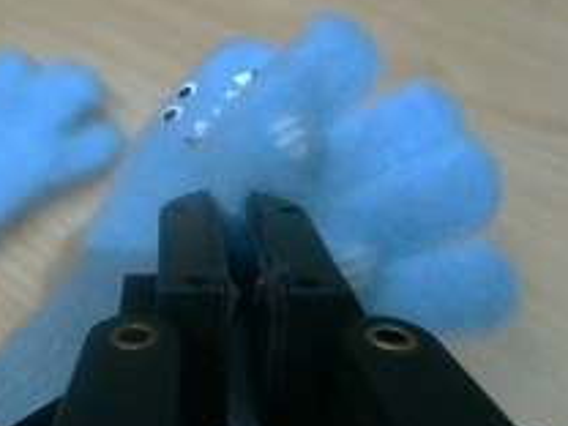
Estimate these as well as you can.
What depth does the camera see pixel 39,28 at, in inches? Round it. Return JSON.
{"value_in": 9}
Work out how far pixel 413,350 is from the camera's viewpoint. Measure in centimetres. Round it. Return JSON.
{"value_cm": 7}
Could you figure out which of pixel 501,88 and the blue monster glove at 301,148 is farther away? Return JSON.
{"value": "pixel 501,88"}
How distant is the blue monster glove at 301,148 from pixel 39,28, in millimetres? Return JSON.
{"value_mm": 183}
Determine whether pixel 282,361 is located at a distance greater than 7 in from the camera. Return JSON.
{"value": false}
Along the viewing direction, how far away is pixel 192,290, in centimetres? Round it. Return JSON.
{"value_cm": 7}
